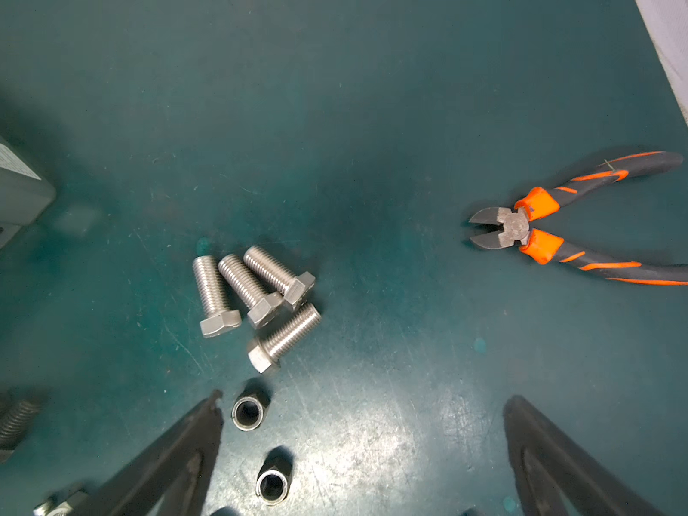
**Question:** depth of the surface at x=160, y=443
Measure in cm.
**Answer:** 7.6 cm.

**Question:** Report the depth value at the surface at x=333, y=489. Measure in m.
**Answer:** 0.207 m.

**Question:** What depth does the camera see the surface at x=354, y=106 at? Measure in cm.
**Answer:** 22.5 cm.

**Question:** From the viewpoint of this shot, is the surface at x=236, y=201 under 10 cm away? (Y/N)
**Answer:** N.

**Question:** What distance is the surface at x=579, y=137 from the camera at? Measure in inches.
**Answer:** 8.5 in.

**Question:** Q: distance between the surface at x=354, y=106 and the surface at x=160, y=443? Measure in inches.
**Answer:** 8.7 in.

